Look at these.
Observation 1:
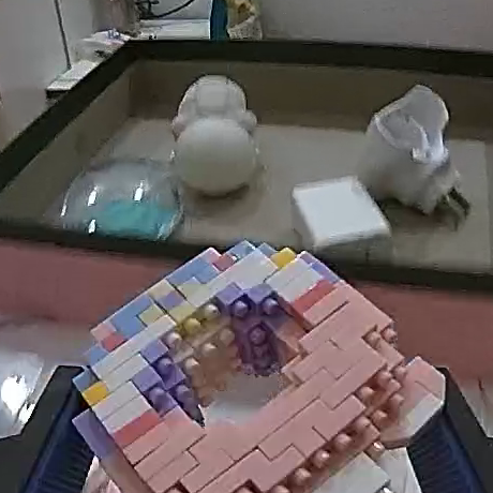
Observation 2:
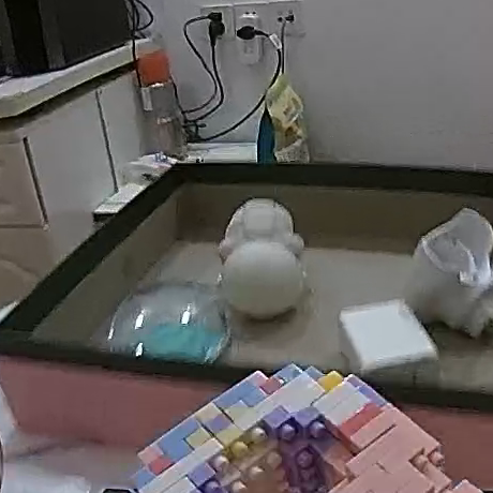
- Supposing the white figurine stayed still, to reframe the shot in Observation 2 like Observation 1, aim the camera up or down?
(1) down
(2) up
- 1
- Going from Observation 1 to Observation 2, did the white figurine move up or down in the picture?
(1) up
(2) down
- 2
